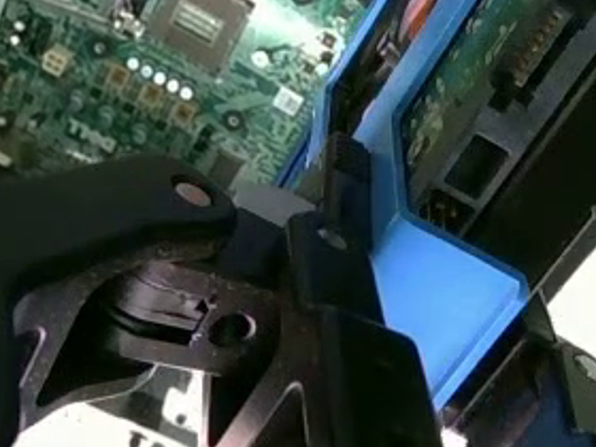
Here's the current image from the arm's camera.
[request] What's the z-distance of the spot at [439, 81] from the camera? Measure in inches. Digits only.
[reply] 6.3
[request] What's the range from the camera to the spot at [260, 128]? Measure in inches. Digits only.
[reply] 17.7
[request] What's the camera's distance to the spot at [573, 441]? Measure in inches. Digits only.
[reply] 4.2
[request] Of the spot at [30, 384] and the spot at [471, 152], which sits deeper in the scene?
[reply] spot at [471, 152]
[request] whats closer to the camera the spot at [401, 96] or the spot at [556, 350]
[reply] spot at [556, 350]
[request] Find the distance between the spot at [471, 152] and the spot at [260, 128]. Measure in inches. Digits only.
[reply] 12.5
